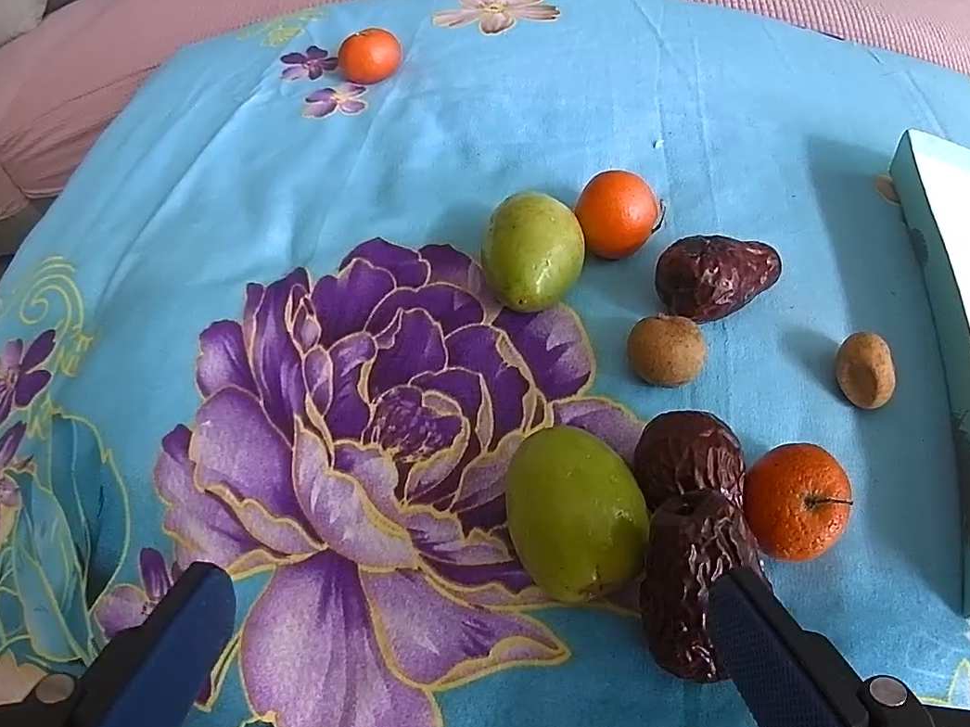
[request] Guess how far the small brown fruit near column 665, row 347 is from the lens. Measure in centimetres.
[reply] Roughly 17.7 cm.
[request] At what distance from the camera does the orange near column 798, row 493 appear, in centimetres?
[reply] About 14.3 cm from the camera.
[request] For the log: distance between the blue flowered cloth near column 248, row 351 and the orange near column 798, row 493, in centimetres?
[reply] Roughly 20.3 cm in a straight line.
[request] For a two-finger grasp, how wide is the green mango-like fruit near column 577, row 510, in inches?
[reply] Maybe 1.5 in.
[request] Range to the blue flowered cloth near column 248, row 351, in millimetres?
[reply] Maybe 216 mm.
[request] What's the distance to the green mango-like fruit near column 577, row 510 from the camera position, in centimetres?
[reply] About 14.7 cm.
